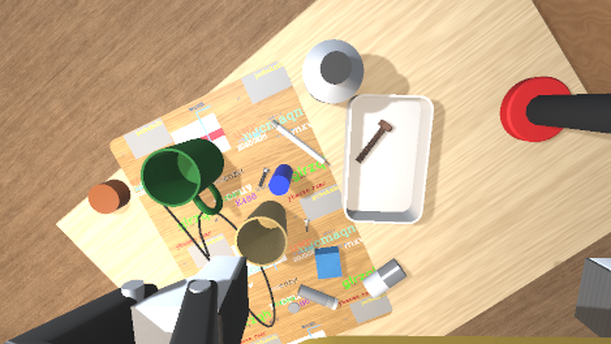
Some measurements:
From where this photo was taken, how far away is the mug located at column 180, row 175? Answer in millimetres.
493 millimetres
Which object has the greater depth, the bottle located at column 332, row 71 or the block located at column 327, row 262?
The block
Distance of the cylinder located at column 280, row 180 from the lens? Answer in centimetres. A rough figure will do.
42 centimetres
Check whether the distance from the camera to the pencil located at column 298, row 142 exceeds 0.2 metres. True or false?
True
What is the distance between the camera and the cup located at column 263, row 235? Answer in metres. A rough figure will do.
0.49 metres
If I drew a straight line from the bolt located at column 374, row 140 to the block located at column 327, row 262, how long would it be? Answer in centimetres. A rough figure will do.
20 centimetres
